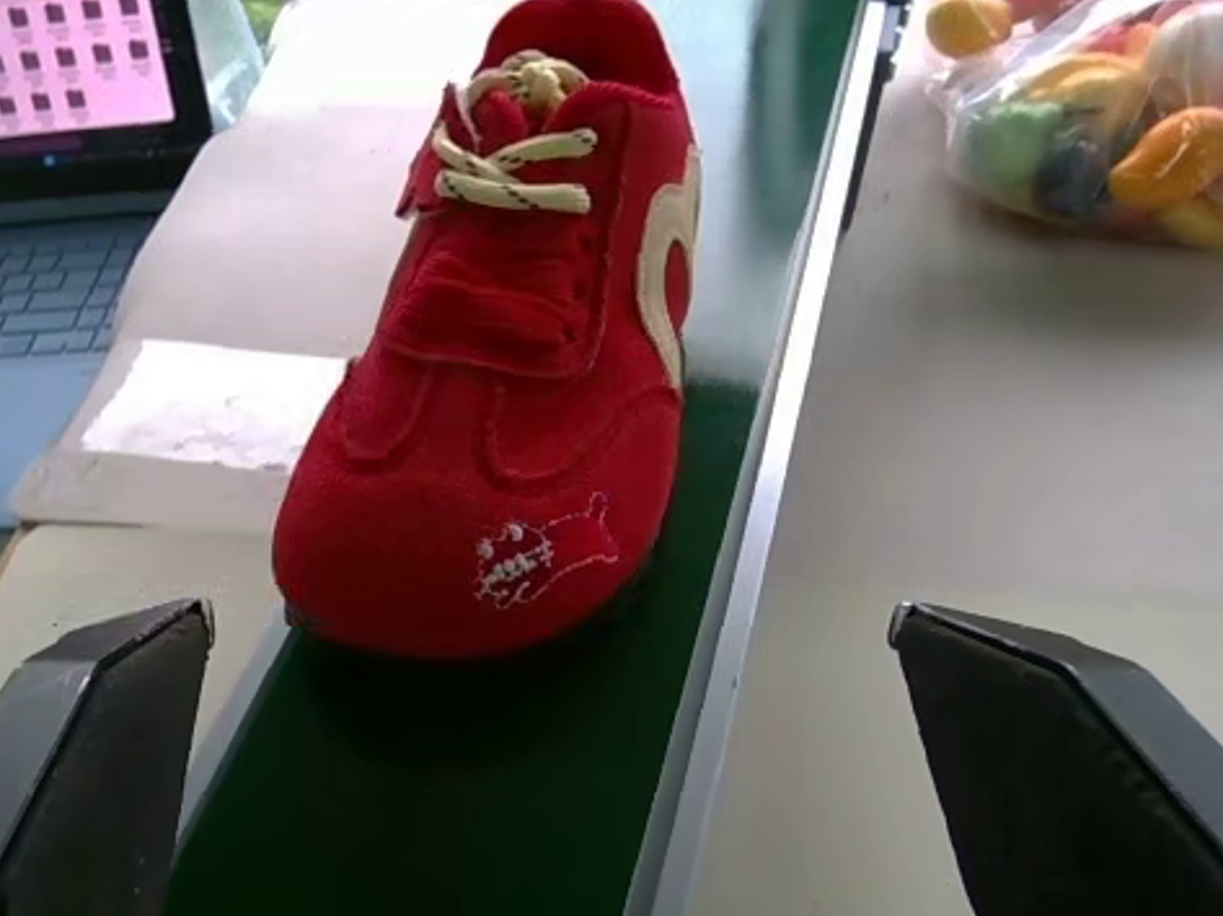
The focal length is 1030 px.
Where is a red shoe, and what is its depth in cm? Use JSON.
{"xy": [479, 492], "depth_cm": 17.1}
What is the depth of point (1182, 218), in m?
0.327
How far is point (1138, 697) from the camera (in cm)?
7.5
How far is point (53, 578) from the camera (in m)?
0.301
